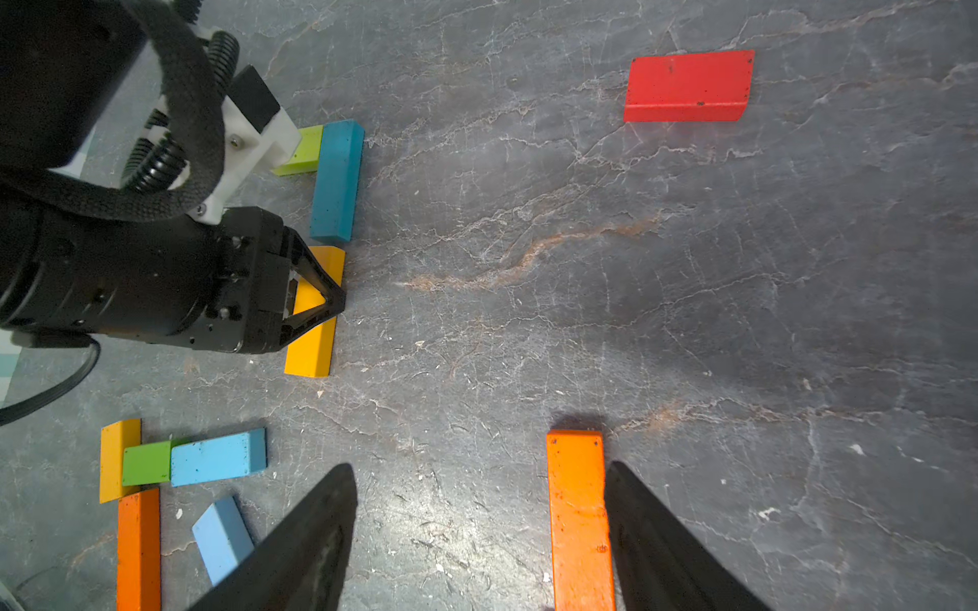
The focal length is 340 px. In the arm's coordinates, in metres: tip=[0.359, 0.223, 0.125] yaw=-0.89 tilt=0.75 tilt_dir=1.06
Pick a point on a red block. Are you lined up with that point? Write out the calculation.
Red block: pixel (687, 83)
Where the gripper would land, going straight down: (545, 434)
Gap right in the image ~ 0.088 m
Gap up in the image ~ 0.178 m
Image right, in the arm's axes = (cos(yaw), sin(yaw)) = (cos(-0.89), sin(-0.89)) = (0.629, -0.777)
Image up, in the arm's axes = (-sin(yaw), cos(yaw)) = (0.777, 0.629)
Move = gap right * image right + gap up * image up = 0.088 * (0.629, -0.777) + 0.178 * (0.777, 0.629) = (0.194, 0.044) m
Target = tip + move = (0.359, 0.223) + (0.194, 0.044) = (0.553, 0.267) m
Distance to move = sqrt(0.194**2 + 0.044**2) = 0.199 m
Lined up (within 0.02 m)? 0.199 >= 0.02, so no
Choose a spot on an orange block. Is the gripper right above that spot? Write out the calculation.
Orange block: pixel (577, 519)
Where the gripper would land, going straight down: (545, 434)
Gap right in the image ~ 0.017 m
Gap up in the image ~ -0.037 m
Image right, in the arm's axes = (cos(yaw), sin(yaw)) = (cos(-0.89), sin(-0.89)) = (0.629, -0.777)
Image up, in the arm's axes = (-sin(yaw), cos(yaw)) = (0.777, 0.629)
Move = gap right * image right + gap up * image up = 0.017 * (0.629, -0.777) + (-0.037) * (0.777, 0.629) = (-0.018, -0.036) m
Target = tip + move = (0.359, 0.223) + (-0.018, -0.036) = (0.341, 0.187) m
Distance to move = sqrt((-0.018)**2 + (-0.036)**2) = 0.040 m
Lined up (within 0.02 m)? 0.040 >= 0.02, so no
